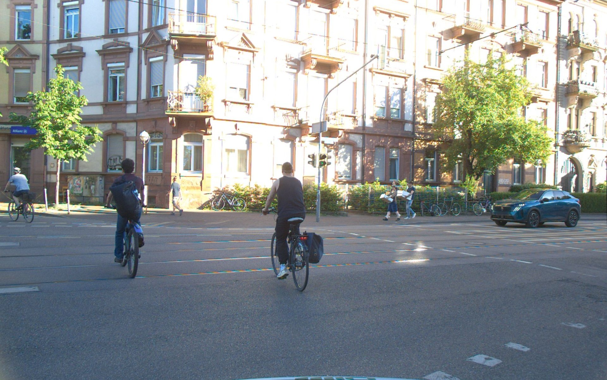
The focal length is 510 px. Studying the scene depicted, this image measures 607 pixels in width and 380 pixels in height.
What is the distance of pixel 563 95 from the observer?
134 ft

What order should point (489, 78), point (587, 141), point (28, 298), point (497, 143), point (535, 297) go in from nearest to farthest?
point (28, 298) < point (535, 297) < point (497, 143) < point (489, 78) < point (587, 141)

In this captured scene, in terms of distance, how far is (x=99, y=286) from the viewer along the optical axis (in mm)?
6987

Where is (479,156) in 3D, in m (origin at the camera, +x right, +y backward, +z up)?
(9.92, -29.64, 1.69)

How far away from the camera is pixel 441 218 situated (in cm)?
2651

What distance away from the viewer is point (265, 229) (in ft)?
58.7

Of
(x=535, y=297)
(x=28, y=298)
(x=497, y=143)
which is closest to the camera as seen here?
(x=28, y=298)

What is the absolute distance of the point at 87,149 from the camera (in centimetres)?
2659

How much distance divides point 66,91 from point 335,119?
1409 cm

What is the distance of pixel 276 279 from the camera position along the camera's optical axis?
311 inches

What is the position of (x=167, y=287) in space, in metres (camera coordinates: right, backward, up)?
(-1.93, -6.99, -1.31)

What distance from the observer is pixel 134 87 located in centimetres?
2806

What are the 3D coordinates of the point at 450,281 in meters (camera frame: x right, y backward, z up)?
(2.33, -8.35, -1.46)

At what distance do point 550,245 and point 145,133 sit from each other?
663 inches

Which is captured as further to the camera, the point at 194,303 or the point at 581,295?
the point at 581,295

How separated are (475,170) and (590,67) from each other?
64.6 feet

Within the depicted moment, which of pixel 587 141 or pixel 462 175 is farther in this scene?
pixel 587 141

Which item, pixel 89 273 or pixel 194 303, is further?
pixel 89 273

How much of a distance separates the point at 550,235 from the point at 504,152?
40.1 feet

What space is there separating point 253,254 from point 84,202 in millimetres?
21068

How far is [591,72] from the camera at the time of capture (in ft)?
140

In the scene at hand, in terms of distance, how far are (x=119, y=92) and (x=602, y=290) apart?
1042 inches

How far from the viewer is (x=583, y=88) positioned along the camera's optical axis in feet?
132
